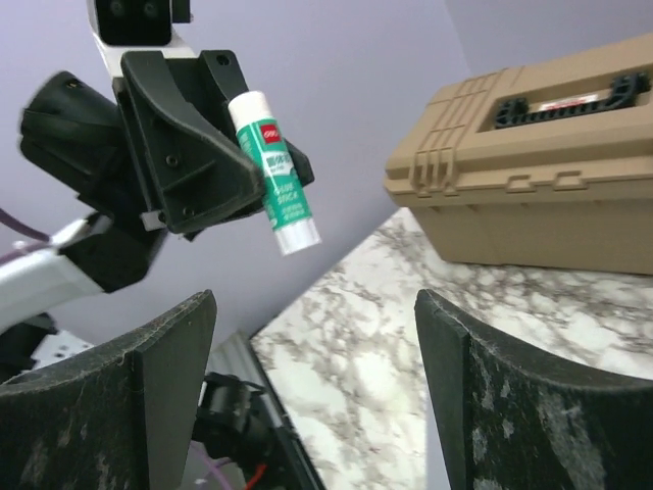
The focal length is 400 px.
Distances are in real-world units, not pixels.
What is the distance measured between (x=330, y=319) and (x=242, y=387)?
0.225m

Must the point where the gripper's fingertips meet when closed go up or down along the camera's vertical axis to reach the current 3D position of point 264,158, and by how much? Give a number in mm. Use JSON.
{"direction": "up", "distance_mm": 57}

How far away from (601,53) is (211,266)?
26.86 inches

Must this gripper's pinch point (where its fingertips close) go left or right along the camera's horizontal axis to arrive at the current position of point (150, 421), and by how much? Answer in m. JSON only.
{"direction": "left", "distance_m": 0.038}

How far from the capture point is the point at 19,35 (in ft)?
1.766

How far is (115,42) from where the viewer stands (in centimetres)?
23.1

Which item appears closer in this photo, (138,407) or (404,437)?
(138,407)

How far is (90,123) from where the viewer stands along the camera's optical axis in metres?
0.270

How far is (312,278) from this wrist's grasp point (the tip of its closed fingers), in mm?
726

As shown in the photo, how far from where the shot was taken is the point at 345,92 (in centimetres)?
77.2

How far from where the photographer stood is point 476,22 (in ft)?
2.557

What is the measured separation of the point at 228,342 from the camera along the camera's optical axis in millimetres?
836

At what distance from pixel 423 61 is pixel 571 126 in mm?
496

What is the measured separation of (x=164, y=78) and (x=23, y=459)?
0.655 ft

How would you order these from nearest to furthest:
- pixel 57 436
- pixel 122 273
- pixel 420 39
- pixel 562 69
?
pixel 57 436 → pixel 122 273 → pixel 562 69 → pixel 420 39

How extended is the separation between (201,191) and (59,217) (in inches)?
21.54

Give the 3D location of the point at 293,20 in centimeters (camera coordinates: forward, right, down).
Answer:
(69.2, -6.3, -39.5)

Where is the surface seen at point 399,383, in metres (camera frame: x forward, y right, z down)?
(0.553, 0.097, 0.188)

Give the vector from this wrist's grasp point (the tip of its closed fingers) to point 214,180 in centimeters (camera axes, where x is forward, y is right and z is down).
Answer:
(5.1, -5.2, -5.3)

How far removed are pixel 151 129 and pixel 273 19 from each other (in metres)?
0.565

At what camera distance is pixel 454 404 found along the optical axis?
0.338 ft

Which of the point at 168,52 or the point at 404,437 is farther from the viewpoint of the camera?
the point at 404,437

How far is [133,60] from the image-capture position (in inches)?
8.23

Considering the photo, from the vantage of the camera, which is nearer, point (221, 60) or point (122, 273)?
point (221, 60)

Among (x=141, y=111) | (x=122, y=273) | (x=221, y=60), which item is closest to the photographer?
(x=141, y=111)

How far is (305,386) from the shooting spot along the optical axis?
63.8 cm

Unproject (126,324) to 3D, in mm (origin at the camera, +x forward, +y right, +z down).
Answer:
(739, -379, 142)
